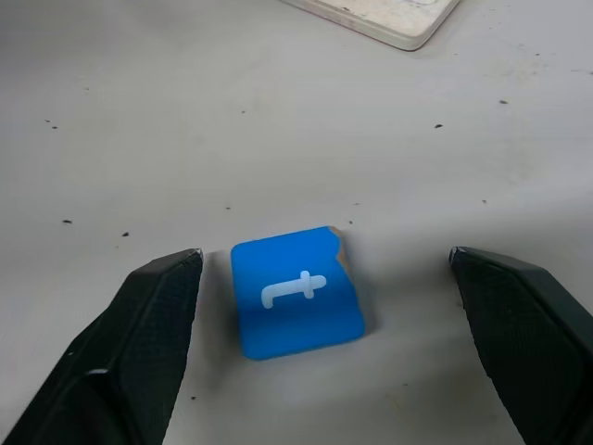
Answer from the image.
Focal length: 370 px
**Question:** what depth is pixel <495, 272> at
Use mm. Answer in JSON.
**Answer:** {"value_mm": 78}

**Question:** What's the distance between pixel <208, 133> and pixel <334, 383> (mm)? Answer in JSON.
**Answer:** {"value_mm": 91}

**Question:** What's the camera depth reading for pixel <467, 246> (mm)? Answer in JSON.
**Answer:** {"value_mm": 105}

**Question:** Find the depth of pixel <111, 331>. Use mm. Answer in JSON.
**Answer:** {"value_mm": 61}

